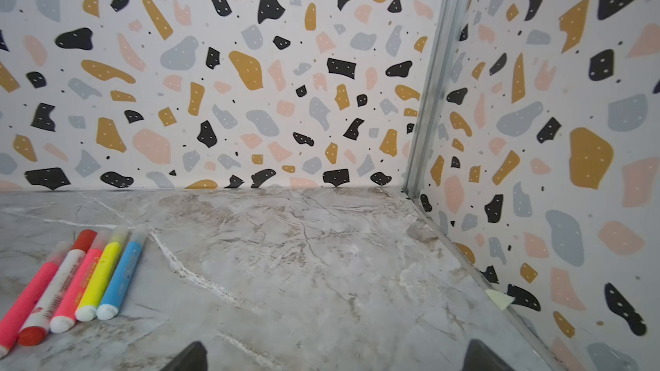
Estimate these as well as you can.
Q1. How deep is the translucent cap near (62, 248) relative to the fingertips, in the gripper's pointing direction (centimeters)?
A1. ~18.5 cm

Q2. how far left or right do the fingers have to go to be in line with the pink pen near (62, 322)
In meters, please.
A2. 0.234 m left

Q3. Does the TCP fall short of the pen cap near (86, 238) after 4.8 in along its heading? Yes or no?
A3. Yes

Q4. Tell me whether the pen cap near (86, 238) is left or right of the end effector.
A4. Left

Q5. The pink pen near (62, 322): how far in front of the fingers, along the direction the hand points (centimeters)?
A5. ~10.0 cm

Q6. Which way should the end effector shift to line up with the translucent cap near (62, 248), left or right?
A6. Left

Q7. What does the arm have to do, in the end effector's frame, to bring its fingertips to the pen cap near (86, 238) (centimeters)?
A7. 29.3 cm left, 8.6 cm down, 20.2 cm forward

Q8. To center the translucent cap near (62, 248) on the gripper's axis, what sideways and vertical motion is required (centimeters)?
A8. 30.6 cm left, 8.7 cm down

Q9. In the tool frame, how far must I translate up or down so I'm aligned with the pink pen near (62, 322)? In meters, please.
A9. 0.099 m down

